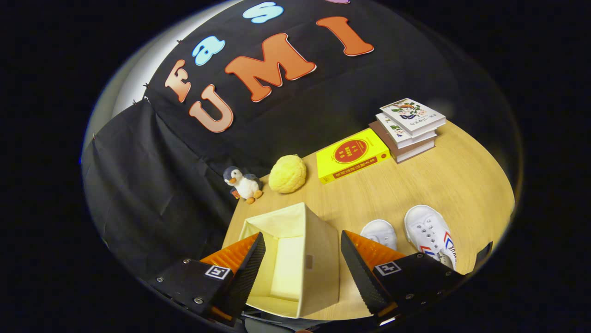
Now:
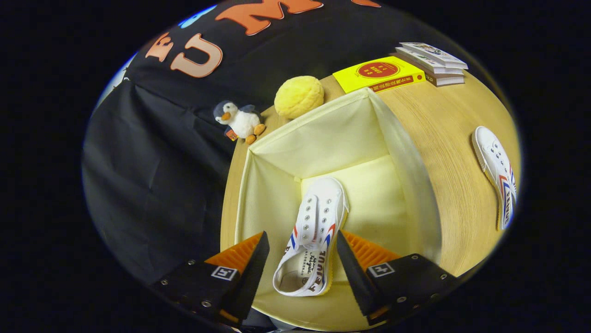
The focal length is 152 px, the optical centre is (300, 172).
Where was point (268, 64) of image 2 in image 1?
[270, 135]
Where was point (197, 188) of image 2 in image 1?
[201, 226]
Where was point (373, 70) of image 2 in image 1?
[346, 152]
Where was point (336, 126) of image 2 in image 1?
[289, 219]
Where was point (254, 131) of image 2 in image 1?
[253, 195]
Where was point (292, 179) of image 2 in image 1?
[272, 238]
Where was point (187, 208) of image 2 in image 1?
[190, 241]
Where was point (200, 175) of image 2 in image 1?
[205, 216]
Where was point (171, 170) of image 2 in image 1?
[181, 207]
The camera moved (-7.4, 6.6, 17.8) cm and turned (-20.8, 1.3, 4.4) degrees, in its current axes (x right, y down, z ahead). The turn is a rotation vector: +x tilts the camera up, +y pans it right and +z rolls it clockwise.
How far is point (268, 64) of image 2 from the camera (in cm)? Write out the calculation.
In image 1: (270, 135)
Lens distortion: too large to triangulate
Depth by eye ≈ 51.8 cm
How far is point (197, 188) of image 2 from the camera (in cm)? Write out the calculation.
In image 1: (201, 226)
Lens distortion: too large to triangulate
Depth by eye ≈ 84.5 cm
